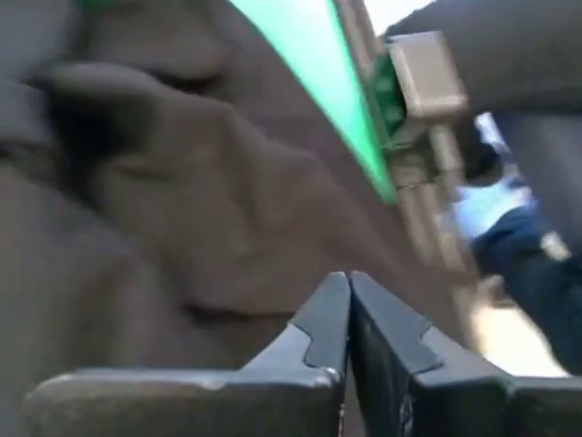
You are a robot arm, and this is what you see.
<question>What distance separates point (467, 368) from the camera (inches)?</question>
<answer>~2.3 inches.</answer>
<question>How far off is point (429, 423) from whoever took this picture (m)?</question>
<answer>~0.049 metres.</answer>
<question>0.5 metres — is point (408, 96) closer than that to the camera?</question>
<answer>Yes.</answer>
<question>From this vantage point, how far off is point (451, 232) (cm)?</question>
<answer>~22.8 centimetres.</answer>
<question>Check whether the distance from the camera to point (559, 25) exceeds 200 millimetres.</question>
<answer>Yes.</answer>
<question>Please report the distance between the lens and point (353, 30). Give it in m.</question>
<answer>~0.256 metres.</answer>
